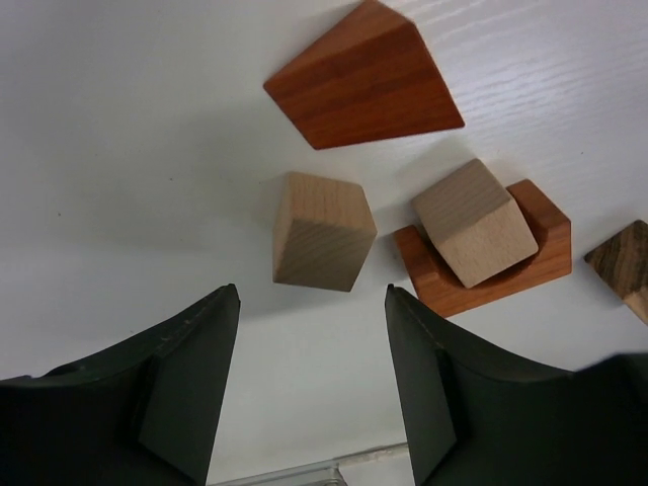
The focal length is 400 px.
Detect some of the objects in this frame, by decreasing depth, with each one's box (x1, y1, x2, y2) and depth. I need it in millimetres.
- dark brown wooden block: [584, 220, 648, 324], 178 mm
- reddish-brown wooden block: [394, 179, 572, 317], 150 mm
- light wooden cube: [412, 159, 539, 288], 134 mm
- light wooden cube: [273, 172, 377, 292], 130 mm
- reddish-brown wooden block: [264, 0, 465, 149], 99 mm

